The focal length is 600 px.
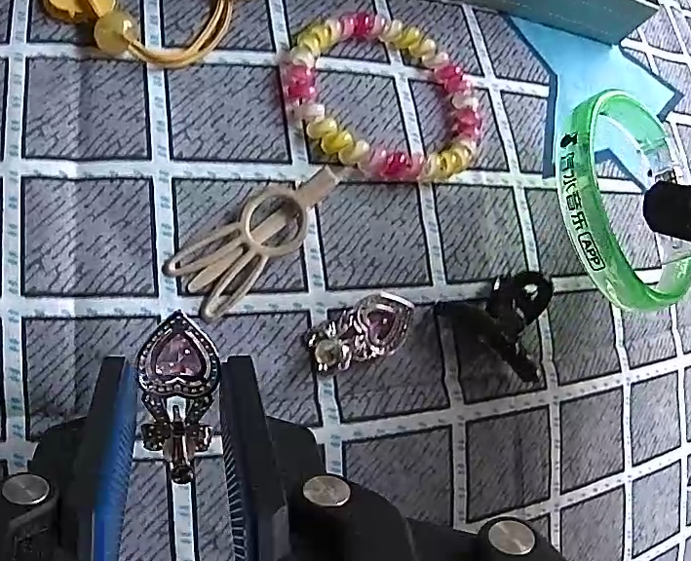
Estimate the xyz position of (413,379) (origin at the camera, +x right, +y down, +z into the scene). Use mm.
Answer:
(24, 33, 200)

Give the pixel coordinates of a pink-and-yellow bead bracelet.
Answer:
(383, 110)

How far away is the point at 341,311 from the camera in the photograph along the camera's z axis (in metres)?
0.193

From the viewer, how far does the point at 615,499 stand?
9.21 inches

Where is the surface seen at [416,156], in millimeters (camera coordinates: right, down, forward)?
(26, -43, 211)

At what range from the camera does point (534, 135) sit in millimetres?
248

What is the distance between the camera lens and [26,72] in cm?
16.3

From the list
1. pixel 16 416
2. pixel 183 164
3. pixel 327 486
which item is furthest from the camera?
pixel 183 164

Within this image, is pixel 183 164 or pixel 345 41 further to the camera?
pixel 345 41

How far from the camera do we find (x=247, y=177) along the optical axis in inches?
7.37

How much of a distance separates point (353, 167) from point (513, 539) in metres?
0.150

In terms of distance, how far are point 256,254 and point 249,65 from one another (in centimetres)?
6.7

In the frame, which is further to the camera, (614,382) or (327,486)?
(614,382)

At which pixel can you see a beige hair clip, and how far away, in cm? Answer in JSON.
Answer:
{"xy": [251, 242], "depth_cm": 18.4}

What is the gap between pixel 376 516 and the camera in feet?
0.254

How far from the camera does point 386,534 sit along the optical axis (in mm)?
74

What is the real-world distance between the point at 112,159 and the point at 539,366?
17.2cm

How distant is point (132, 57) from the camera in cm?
17.9

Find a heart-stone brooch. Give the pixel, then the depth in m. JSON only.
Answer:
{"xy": [177, 368], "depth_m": 0.122}

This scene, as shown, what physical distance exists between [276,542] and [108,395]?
0.136 ft
